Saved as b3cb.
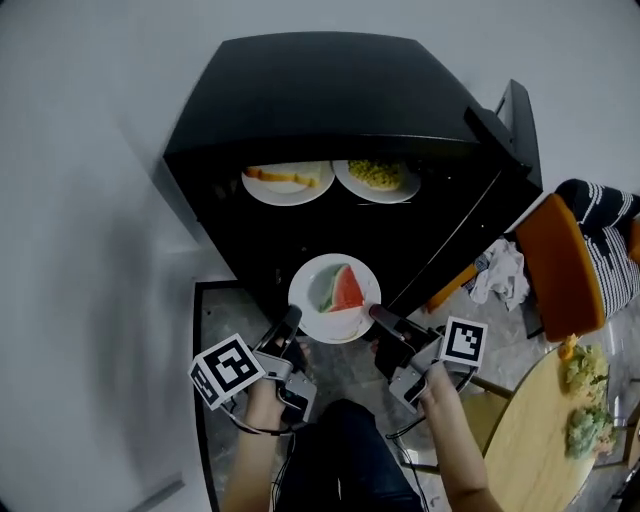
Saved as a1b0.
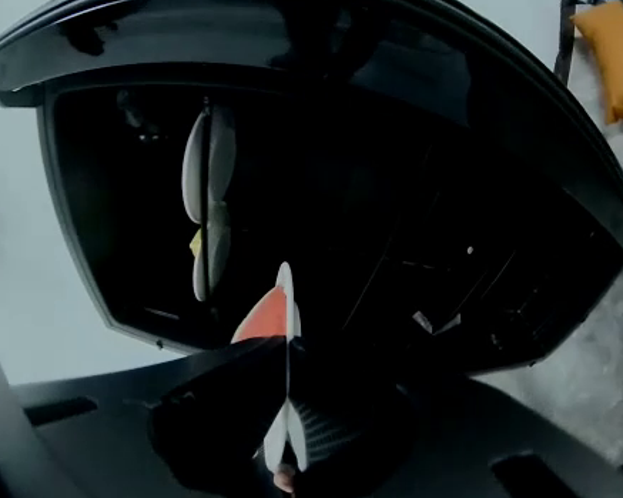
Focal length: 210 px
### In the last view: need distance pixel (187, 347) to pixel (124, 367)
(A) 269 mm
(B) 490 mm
B

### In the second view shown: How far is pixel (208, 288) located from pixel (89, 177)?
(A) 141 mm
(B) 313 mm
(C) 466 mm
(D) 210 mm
D

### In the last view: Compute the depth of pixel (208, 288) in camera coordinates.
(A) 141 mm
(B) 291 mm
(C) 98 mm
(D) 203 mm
B

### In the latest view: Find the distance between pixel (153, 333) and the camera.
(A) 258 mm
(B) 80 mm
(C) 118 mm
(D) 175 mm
A

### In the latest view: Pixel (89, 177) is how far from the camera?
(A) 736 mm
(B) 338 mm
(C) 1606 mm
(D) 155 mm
D

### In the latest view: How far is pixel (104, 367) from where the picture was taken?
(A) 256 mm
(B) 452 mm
B

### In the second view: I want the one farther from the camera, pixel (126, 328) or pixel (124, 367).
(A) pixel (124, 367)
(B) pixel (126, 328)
A

